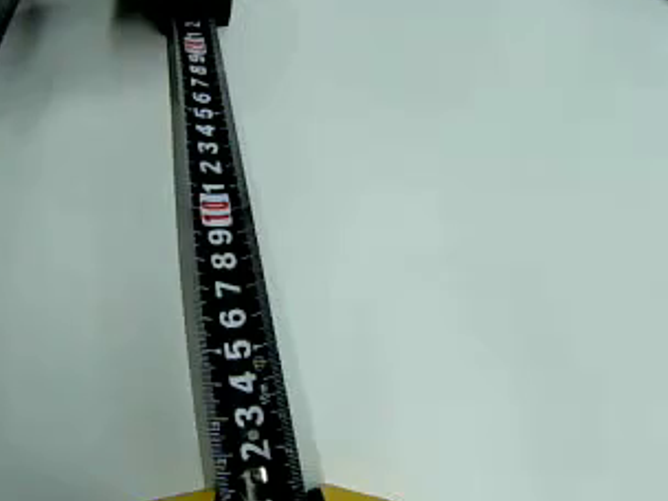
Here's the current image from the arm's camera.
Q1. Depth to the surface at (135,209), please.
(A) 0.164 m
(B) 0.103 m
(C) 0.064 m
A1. (A) 0.164 m

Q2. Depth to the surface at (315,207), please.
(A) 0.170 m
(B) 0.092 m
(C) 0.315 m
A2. (A) 0.170 m

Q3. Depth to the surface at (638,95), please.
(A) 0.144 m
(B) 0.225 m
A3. (B) 0.225 m

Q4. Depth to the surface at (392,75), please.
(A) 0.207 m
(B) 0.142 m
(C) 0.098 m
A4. (A) 0.207 m

